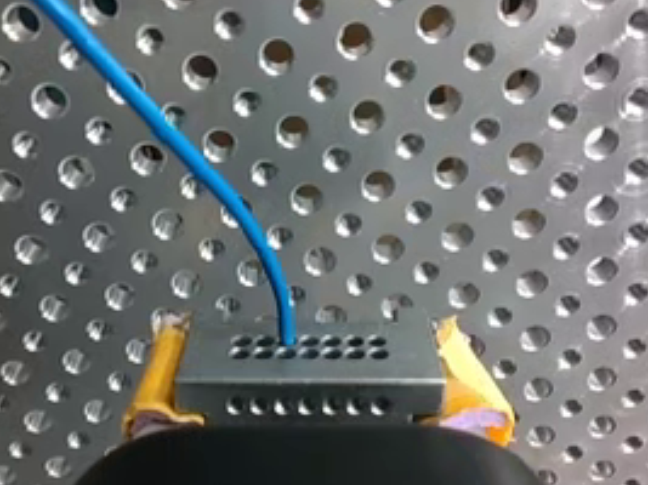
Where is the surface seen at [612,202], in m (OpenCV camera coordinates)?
(0.081, -0.011, 0.211)

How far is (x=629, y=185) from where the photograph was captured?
0.21 m

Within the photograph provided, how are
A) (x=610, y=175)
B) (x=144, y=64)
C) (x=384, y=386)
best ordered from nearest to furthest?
(x=384, y=386) < (x=144, y=64) < (x=610, y=175)

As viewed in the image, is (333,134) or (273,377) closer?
(273,377)

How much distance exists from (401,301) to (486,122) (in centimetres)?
5.9

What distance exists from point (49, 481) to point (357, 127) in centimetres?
16.1

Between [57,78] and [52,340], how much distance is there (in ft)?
0.27

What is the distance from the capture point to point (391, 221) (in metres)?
0.21

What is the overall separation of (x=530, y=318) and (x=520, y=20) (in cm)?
9.0

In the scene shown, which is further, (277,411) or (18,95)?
(18,95)

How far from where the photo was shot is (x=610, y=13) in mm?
185

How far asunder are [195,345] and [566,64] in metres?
0.13

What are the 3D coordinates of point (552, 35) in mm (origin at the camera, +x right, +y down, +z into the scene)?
(58, -53, 191)

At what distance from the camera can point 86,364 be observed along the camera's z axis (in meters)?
0.23

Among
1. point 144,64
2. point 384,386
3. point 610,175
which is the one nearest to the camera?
point 384,386

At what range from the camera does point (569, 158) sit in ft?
0.66

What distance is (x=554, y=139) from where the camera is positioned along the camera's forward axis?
199 millimetres

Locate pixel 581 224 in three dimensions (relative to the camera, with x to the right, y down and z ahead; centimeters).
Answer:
(7.3, -0.5, 21.1)

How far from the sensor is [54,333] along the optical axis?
220 mm

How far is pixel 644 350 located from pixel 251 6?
15.9 cm

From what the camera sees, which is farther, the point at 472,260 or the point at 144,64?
the point at 472,260

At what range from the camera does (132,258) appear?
0.688 ft

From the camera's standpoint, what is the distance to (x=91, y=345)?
223 mm
